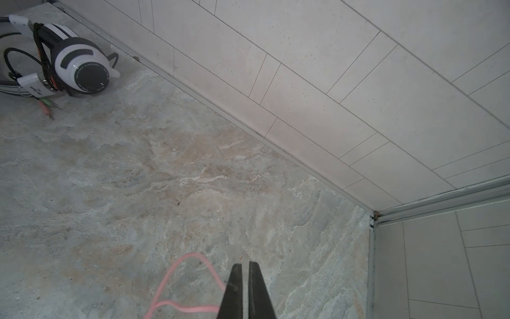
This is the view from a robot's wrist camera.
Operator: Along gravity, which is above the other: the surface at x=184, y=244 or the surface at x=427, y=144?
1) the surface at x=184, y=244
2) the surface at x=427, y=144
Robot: 2
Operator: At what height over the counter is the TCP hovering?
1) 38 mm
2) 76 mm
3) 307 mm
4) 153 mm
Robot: 3
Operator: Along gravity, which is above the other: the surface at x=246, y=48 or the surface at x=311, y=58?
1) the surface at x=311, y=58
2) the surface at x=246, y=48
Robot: 1
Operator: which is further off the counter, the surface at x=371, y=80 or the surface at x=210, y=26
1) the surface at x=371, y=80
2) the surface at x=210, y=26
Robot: 1
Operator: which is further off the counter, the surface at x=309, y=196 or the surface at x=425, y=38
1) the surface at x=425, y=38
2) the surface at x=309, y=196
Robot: 1
